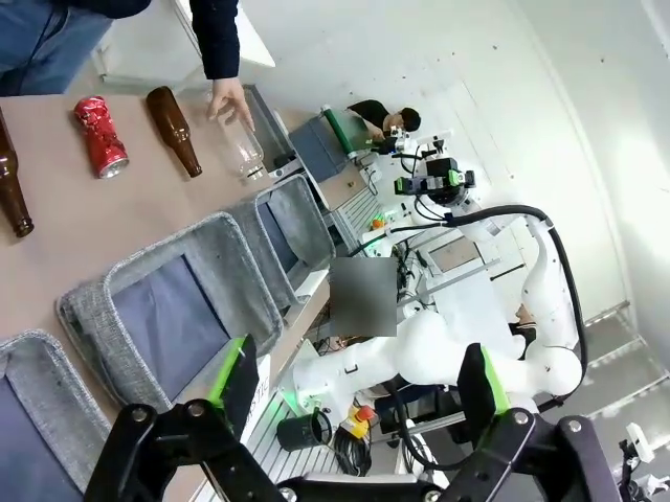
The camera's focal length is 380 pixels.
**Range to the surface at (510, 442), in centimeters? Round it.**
approximately 9 centimeters

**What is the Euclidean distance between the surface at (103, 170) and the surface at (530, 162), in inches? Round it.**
approximately 129 inches

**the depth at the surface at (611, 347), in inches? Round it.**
approximately 112 inches

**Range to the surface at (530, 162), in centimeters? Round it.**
approximately 295 centimeters

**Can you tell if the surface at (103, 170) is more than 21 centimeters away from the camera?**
yes

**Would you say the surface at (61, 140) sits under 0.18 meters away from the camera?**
no

